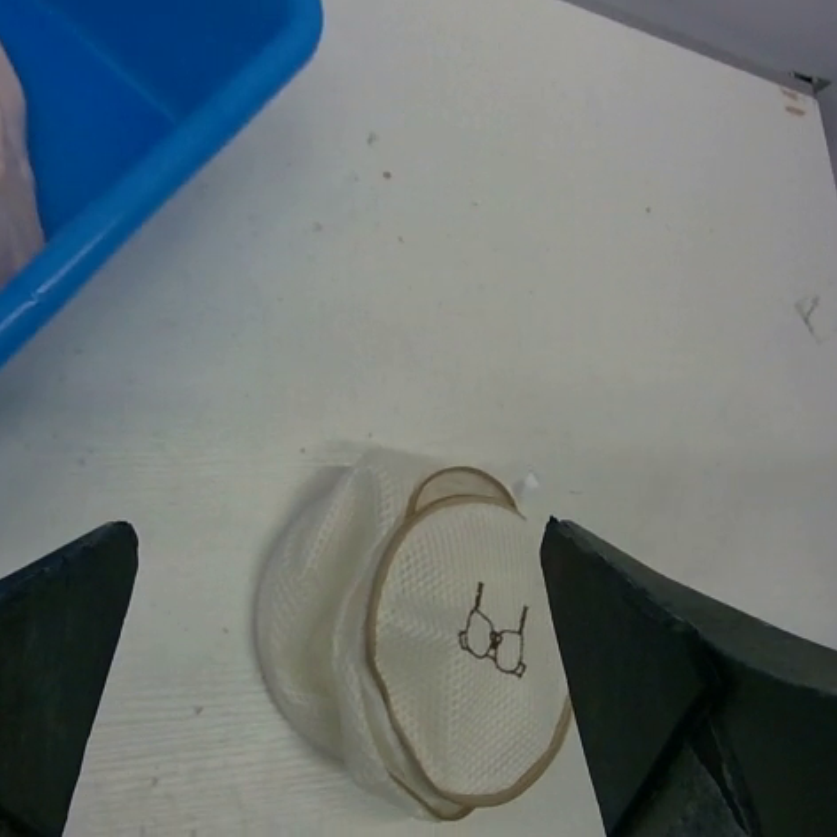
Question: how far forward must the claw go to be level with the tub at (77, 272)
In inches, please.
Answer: 4.9in ahead.

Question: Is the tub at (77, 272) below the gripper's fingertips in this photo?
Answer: No.

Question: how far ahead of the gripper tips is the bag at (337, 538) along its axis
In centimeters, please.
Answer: About 11.6cm, forward only.

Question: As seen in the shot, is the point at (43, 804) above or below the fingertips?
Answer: In the shot, the point at (43, 804) is below the fingertips.

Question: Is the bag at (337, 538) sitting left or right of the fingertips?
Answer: I'm going with left.

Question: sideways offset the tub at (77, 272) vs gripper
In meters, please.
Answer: Something like 0.102m to the left.

